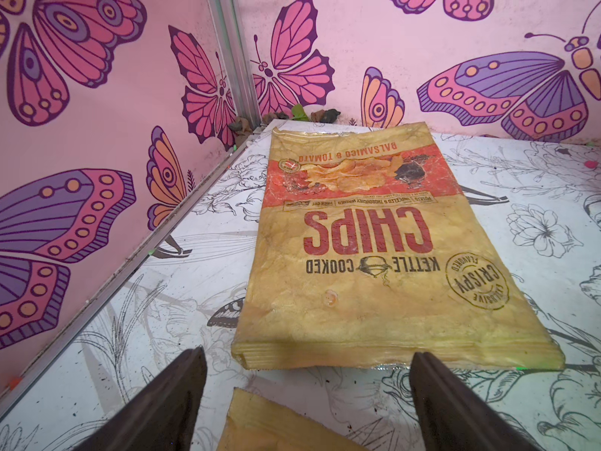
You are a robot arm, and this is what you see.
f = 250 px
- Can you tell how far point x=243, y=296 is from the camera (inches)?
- 8.6 inches
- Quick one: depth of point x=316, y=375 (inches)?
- 6.8 inches
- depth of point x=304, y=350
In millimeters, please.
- 169 millimeters
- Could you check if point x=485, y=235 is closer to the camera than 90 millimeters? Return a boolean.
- false
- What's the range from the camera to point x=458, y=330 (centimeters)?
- 16.7 centimeters
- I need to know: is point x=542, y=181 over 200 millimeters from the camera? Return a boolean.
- true
